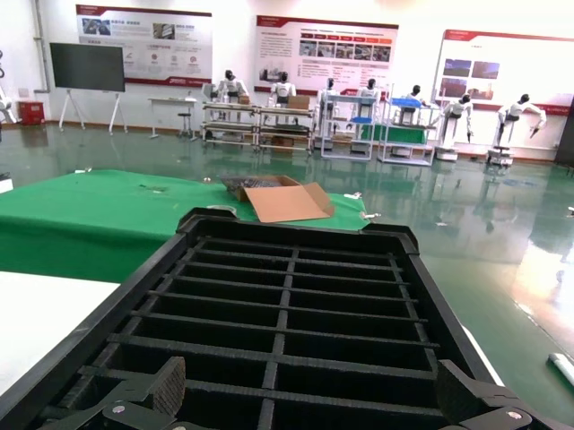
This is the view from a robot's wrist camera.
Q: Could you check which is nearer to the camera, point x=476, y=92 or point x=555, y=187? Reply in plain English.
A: point x=555, y=187
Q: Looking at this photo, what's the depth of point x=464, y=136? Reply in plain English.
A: Somewhere near 601 cm.
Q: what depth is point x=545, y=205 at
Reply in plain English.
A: About 428 cm from the camera.
